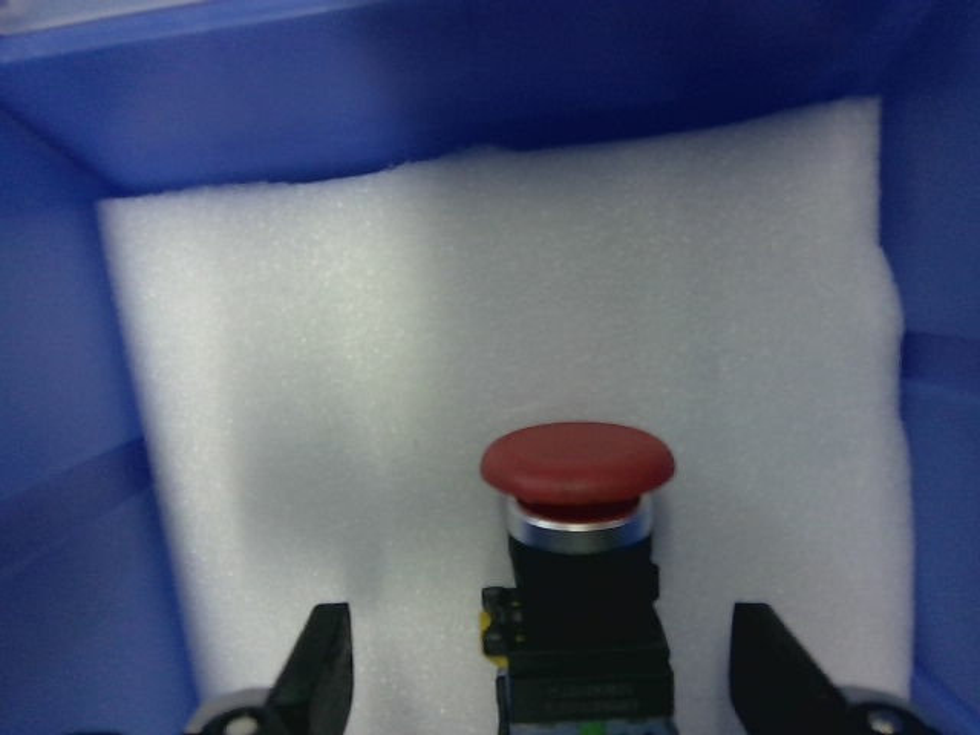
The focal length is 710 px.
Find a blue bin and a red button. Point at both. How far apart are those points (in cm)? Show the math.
Blue bin: pixel (222, 91), depth ≈ 13.0 cm
Red button: pixel (579, 470), depth ≈ 13.0 cm
Difference in the image plane ≈ 9.5 cm
Depth difference = 13.0 - 13.0 = 0.0 cm
Total distance = √(difference in the image plane² + depth difference²) = √(9.5² + 0.0²) = 9.5 cm
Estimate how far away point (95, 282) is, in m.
0.151
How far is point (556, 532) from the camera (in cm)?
13.4
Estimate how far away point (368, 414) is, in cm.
16.2
